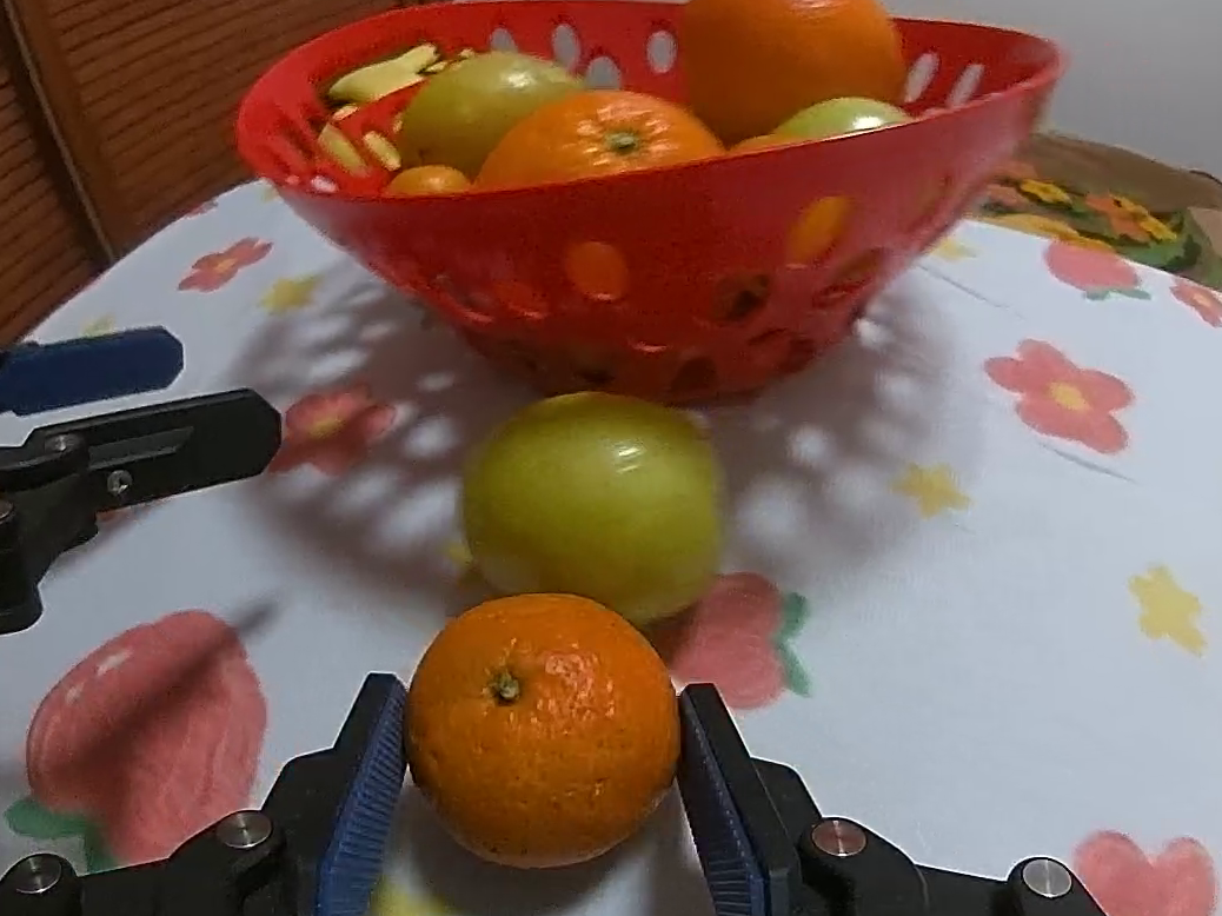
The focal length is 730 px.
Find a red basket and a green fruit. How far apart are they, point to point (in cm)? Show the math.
Red basket: pixel (698, 280), depth ≈ 13.0 cm
Green fruit: pixel (593, 493), depth ≈ 12.9 cm
Difference in the image plane ≈ 4.5 cm
Depth difference = 13.0 - 12.9 = 0.1 cm
Distance = √(difference in the image plane² + depth difference²) = √(4.5² + 0.1²) = 4.5 cm
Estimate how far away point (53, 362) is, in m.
0.160
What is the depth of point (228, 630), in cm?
17.2
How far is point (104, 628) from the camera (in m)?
0.179
